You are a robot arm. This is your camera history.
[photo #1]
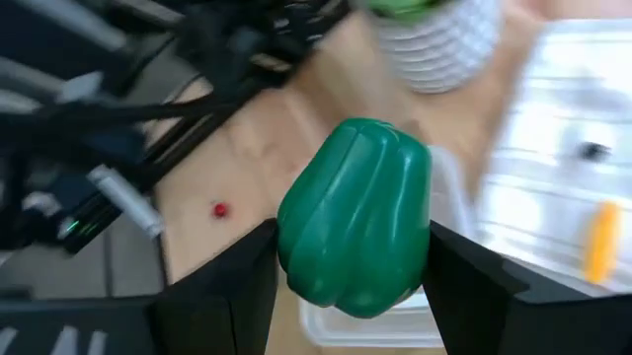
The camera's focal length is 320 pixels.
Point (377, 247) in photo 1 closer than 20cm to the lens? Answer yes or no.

yes

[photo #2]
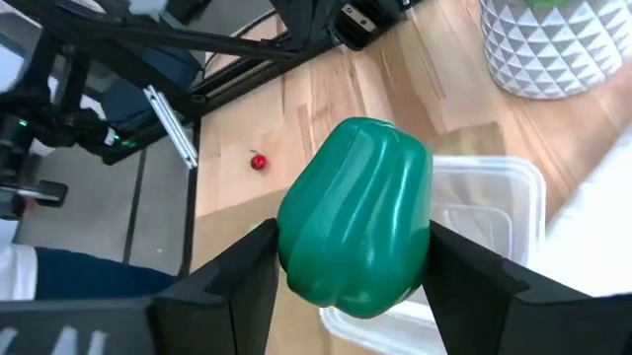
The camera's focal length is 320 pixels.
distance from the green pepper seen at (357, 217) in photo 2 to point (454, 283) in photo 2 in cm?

2.9

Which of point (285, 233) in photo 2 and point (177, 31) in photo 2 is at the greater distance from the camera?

point (177, 31) in photo 2

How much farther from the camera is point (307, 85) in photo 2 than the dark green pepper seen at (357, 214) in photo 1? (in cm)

42.4

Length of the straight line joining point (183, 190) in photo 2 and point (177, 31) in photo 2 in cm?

164.7

